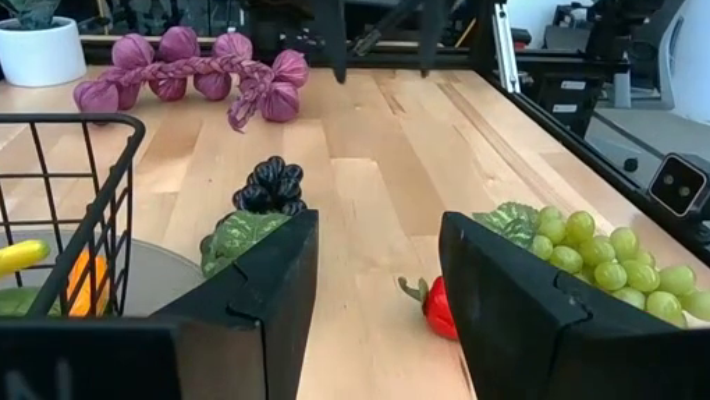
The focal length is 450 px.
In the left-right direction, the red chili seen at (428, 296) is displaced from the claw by 4.6 cm right.
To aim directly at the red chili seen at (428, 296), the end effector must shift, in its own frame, down.
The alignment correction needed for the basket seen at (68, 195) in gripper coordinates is 26.2 cm left and 12.1 cm down.
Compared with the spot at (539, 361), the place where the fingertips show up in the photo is higher.
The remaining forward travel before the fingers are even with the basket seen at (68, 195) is 27.6 cm.
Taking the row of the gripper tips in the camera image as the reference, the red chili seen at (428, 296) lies below it.
